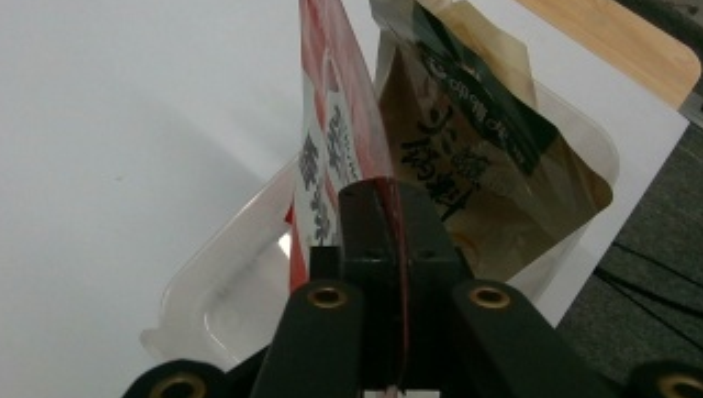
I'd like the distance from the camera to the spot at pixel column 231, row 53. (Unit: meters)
Depth: 0.36 meters.

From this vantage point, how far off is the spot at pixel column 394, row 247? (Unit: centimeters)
About 9 centimeters.

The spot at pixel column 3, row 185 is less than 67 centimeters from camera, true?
yep

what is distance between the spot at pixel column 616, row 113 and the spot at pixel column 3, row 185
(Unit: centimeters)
About 45 centimeters apart.

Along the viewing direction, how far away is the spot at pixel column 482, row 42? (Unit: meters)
The camera is 0.19 meters from the spot at pixel column 482, row 42.

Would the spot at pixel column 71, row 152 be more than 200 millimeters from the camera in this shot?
yep

